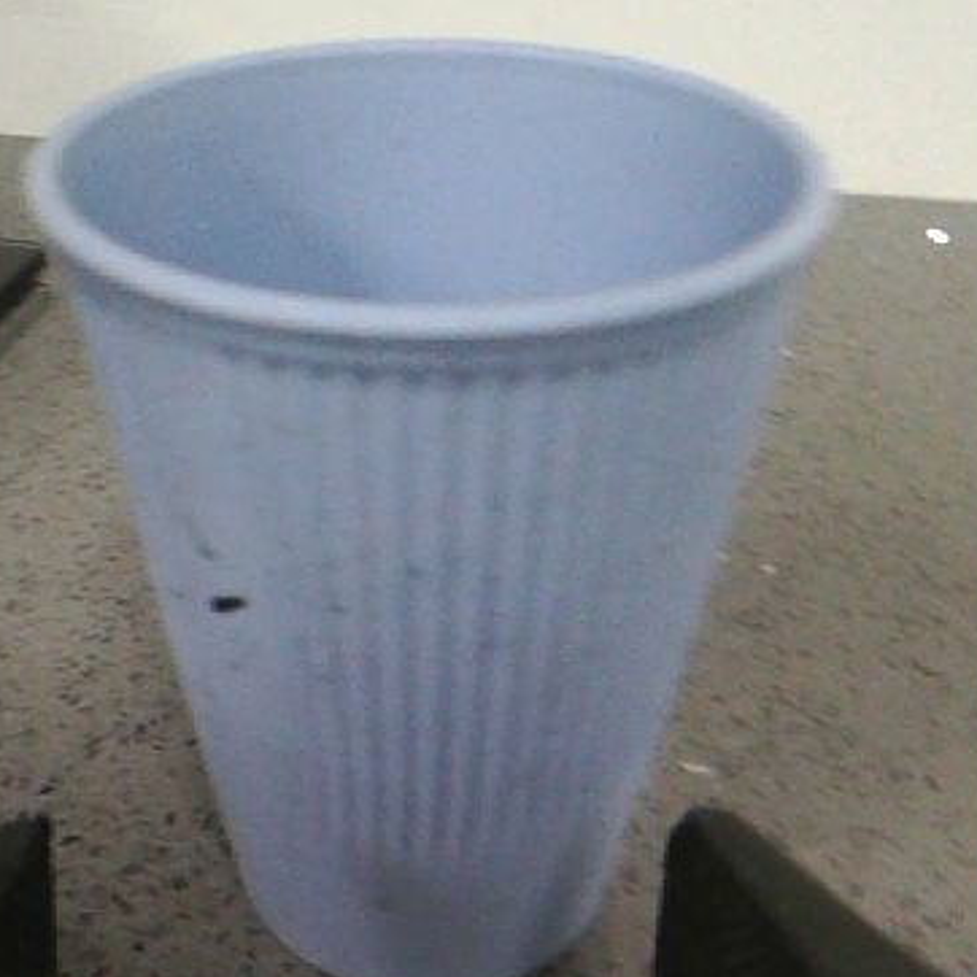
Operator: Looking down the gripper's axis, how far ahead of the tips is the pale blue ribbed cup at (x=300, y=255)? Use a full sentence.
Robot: Measured along the approach axis, the fingertips are short of the pale blue ribbed cup at (x=300, y=255) by 3.3 in.
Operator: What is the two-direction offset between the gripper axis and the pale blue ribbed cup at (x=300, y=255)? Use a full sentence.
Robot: The in-plane displacement from the gripper axis to the pale blue ribbed cup at (x=300, y=255) amounts to 0.4 in left and 1.8 in up.
